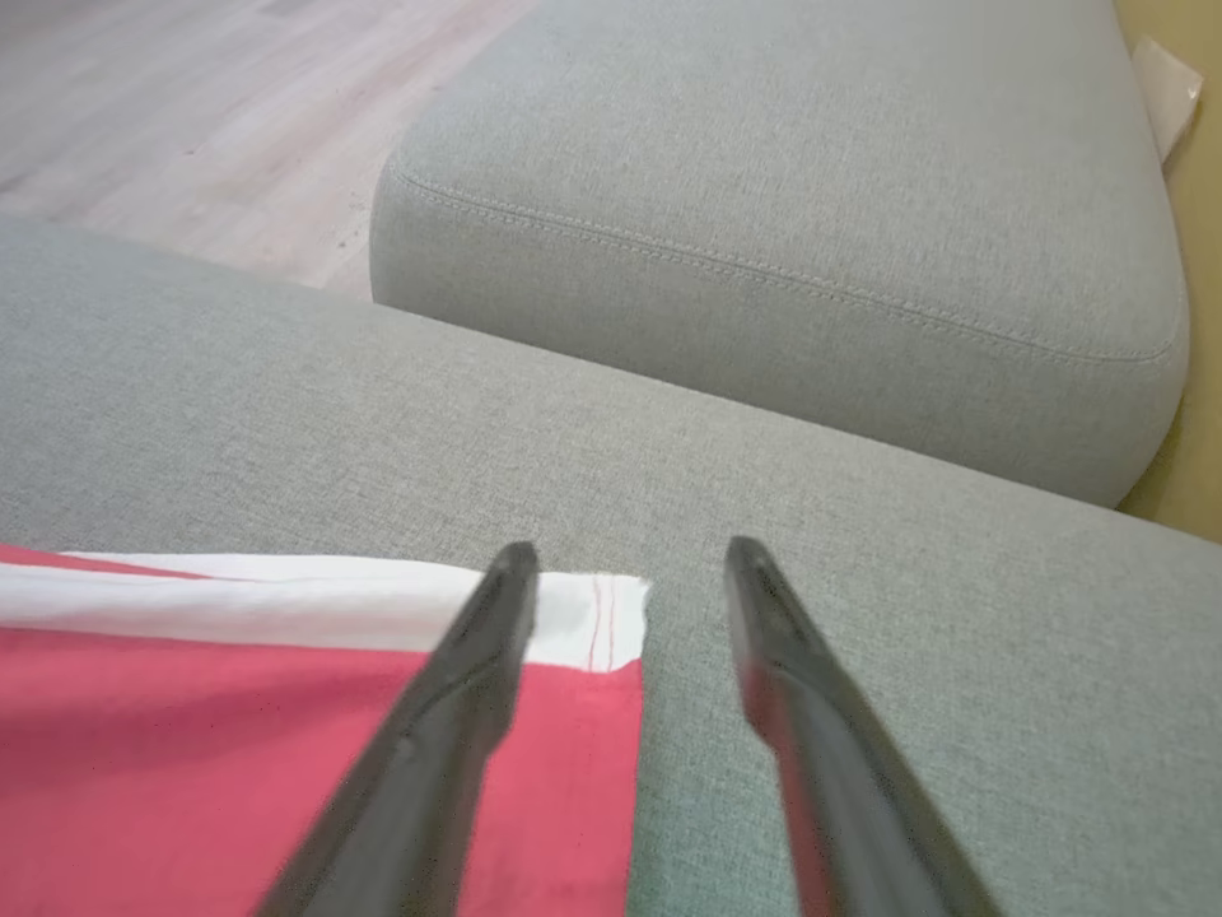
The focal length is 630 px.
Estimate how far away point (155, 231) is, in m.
0.95
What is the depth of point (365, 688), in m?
0.16
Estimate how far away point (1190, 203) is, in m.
0.47
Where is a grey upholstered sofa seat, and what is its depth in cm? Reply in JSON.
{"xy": [805, 205], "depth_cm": 37.5}
